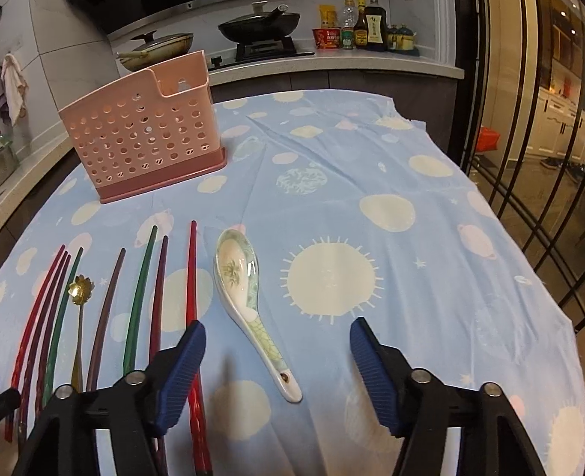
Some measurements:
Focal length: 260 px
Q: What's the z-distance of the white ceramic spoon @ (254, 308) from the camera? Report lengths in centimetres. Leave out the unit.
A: 16.4
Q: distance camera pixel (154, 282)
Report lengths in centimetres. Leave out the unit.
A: 18.7
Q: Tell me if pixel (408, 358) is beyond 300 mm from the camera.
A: no
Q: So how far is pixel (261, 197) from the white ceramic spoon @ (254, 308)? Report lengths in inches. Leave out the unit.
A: 4.8
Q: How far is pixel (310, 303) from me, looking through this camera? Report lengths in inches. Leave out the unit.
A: 6.5
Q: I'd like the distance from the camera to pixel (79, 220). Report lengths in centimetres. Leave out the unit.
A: 27.1
